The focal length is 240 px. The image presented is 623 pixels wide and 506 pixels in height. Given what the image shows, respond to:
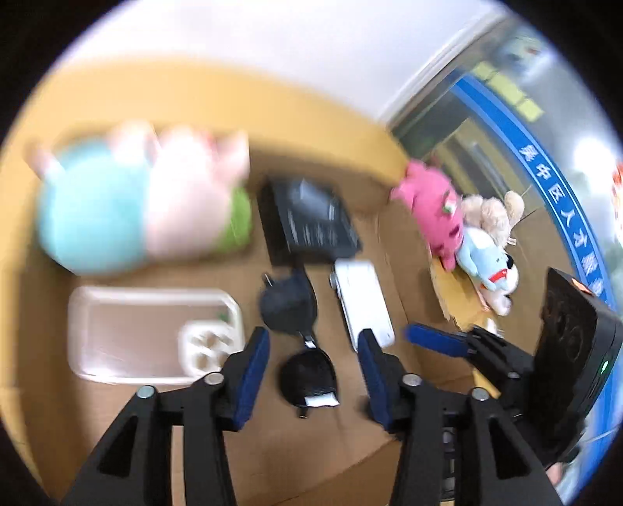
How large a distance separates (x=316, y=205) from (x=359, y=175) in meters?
0.096

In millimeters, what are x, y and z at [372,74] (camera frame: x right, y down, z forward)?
(198, -640, 577)

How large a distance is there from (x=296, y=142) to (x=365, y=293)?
0.306 m

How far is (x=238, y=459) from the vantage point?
144 mm

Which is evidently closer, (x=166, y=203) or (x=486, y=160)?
(x=166, y=203)

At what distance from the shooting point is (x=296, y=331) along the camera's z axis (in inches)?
8.33

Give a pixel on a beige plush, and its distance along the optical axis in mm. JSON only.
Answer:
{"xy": [490, 210], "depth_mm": 442}

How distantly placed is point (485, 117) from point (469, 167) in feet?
0.689

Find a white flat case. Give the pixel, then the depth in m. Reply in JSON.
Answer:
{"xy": [364, 308], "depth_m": 0.260}

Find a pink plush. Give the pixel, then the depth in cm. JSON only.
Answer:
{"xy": [436, 210], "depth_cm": 40.3}

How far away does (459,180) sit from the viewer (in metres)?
0.678

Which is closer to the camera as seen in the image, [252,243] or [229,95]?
[252,243]

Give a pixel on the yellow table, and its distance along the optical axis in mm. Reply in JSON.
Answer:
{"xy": [273, 97], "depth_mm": 451}

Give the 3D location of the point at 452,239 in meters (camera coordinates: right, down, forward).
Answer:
(0.272, -0.054, 0.404)

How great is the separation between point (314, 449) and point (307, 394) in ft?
0.216

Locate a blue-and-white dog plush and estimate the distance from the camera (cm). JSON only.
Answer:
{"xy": [490, 269], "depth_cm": 42.2}

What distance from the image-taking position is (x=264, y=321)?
21.1 centimetres

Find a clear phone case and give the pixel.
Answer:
[152,335]

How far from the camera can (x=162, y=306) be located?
0.169 m

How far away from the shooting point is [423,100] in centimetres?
67.2

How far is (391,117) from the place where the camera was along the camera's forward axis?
2.553 feet

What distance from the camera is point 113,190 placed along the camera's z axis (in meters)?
0.102

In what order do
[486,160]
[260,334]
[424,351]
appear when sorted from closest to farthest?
[260,334], [424,351], [486,160]
